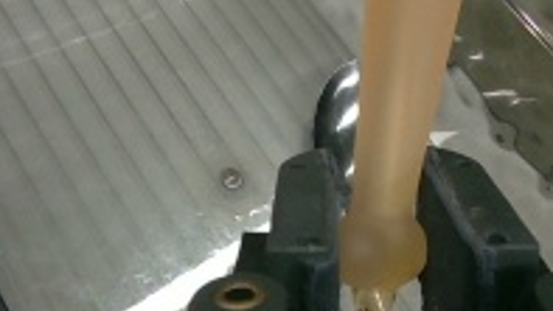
(1) Camera-to-pale plastic spoon located at x=411, y=60 range?
Solution: Depth: 8.5 centimeters.
(2) Taking depth into account, what's the distance between the spot at x=470, y=278 and the spot at x=526, y=163?
Solution: It's about 13.0 centimeters.
(3) What is the depth value of the spot at x=237, y=79?
Solution: I'd estimate 23.2 centimeters.
(4) does the camera sit more than 30 centimeters from the spot at x=529, y=110
Yes or no?
Solution: no
(5) The spot at x=470, y=278 is how far from the camera?
Solution: Around 7.6 centimeters.
